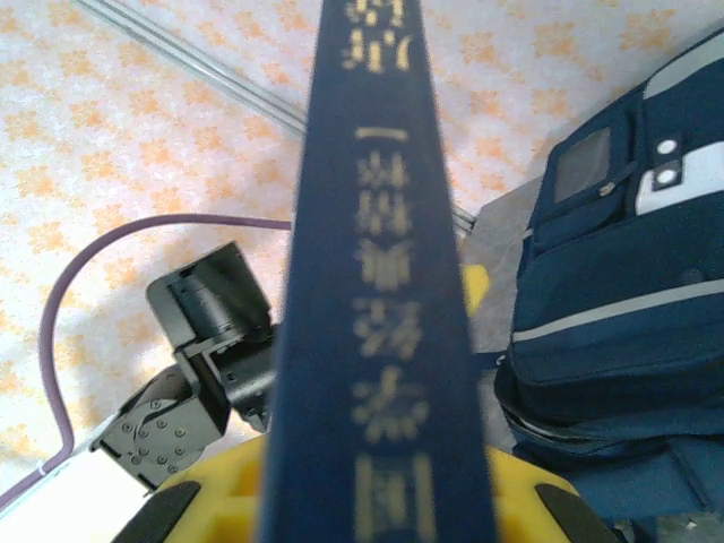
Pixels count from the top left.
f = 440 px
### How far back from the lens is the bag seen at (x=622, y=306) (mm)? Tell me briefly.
Maybe 360 millimetres.

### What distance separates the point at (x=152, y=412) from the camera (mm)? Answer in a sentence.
The point at (x=152, y=412) sits about 306 millimetres away.

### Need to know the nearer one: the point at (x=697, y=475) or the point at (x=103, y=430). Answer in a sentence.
The point at (x=697, y=475) is closest.

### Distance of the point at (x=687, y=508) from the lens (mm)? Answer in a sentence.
I'd estimate 268 millimetres.

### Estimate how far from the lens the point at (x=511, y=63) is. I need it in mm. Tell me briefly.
Roughly 572 millimetres.

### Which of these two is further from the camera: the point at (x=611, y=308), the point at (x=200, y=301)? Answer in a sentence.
The point at (x=611, y=308), it's more distant.

